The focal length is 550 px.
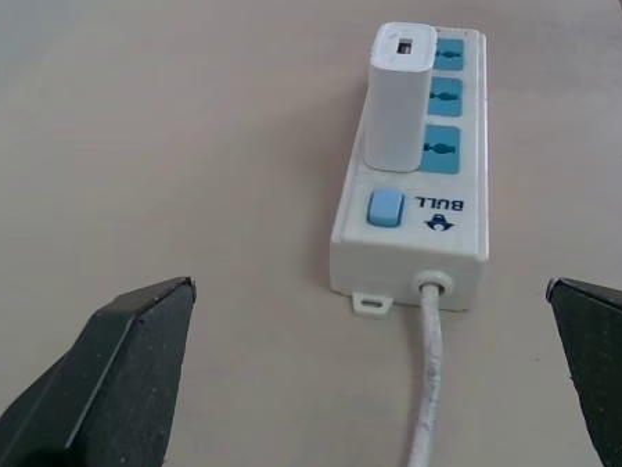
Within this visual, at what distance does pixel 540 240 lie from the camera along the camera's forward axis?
236 mm

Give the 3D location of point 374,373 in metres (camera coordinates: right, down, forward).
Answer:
(0.023, 0.050, 0.193)

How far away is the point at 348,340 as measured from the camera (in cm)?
20.3

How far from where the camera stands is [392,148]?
20.9 centimetres

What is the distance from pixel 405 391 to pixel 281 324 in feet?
0.171

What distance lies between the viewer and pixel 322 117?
0.981 feet

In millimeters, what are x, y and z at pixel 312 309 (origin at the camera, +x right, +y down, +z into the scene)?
(1, 30, 213)

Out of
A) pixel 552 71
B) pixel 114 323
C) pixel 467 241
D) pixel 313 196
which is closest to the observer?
pixel 114 323

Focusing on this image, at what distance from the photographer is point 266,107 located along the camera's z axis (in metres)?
0.307

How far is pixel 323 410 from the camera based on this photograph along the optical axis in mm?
182

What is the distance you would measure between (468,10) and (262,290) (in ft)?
0.886

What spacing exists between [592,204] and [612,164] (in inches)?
1.33

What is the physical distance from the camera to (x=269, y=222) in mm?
246

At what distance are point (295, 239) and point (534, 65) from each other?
198 mm

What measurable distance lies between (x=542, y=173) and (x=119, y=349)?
24.3 centimetres

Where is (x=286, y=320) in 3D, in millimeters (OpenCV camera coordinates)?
(-9, 34, 209)

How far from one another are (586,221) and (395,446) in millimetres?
140

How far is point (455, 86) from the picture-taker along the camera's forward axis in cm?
25.3

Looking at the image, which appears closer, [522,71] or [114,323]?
[114,323]

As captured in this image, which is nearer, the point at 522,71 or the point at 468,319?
the point at 468,319

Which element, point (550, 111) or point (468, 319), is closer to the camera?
point (468, 319)

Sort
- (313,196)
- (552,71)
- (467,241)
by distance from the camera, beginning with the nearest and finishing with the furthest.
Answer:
(467,241) → (313,196) → (552,71)

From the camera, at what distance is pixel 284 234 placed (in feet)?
0.789
